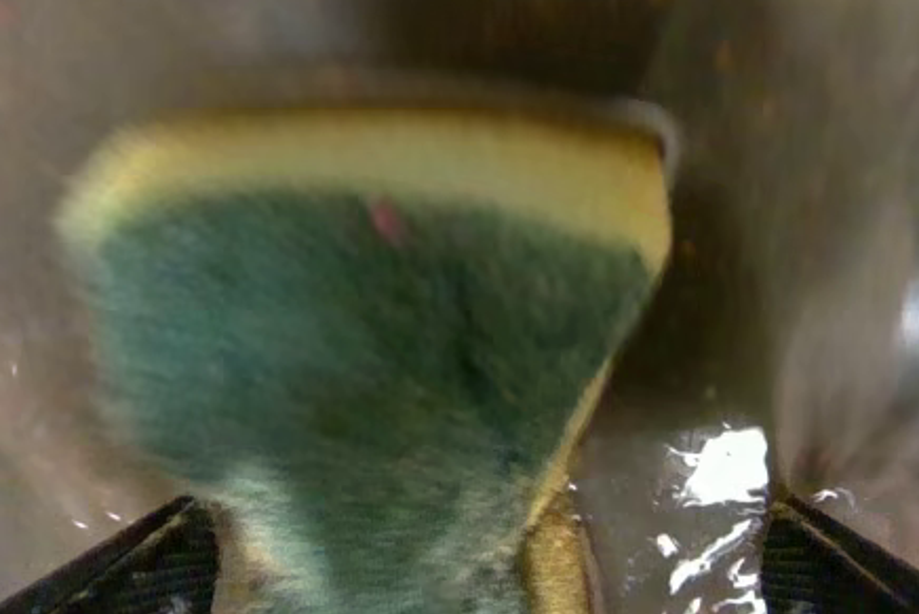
Input: Work out how far left or right the glossy black tray @ (873, 222) is from the claw. Answer in mm. Answer in a sentence.
Output: I need to move sideways to line up with the glossy black tray @ (873, 222), and the move is 46 millimetres to the right.
